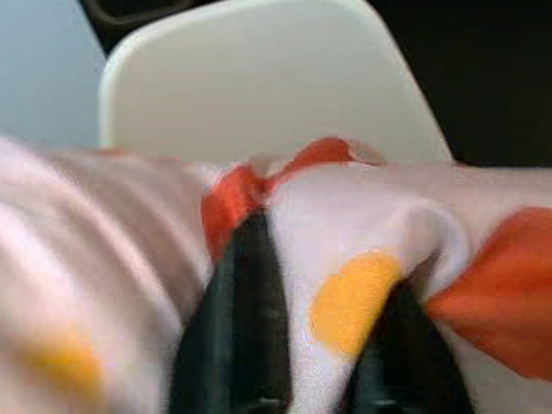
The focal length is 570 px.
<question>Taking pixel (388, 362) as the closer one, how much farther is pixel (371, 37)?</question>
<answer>34.7 centimetres.</answer>
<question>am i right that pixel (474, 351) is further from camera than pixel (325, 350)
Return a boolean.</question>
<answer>True</answer>
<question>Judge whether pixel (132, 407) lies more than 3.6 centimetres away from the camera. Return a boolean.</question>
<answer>True</answer>
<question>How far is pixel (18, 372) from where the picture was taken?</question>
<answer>7.7 centimetres.</answer>
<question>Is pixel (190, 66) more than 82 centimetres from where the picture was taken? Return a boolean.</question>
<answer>False</answer>
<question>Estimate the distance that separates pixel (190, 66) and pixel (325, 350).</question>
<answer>37.5 centimetres.</answer>
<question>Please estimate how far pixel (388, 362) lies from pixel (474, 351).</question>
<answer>3.0 centimetres.</answer>
